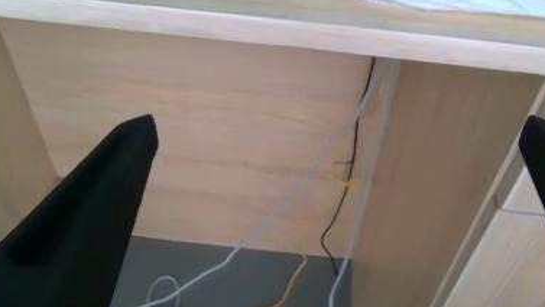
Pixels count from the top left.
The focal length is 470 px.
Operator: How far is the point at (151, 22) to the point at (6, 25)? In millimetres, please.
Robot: 773 mm.
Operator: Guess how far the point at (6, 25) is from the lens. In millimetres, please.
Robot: 906 mm.
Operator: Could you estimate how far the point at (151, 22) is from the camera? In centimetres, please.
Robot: 28 cm.
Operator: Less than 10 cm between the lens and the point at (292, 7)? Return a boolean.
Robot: False
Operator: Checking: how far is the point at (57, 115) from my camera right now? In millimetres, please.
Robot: 1043 mm.
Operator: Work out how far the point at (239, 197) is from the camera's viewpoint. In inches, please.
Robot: 45 in.
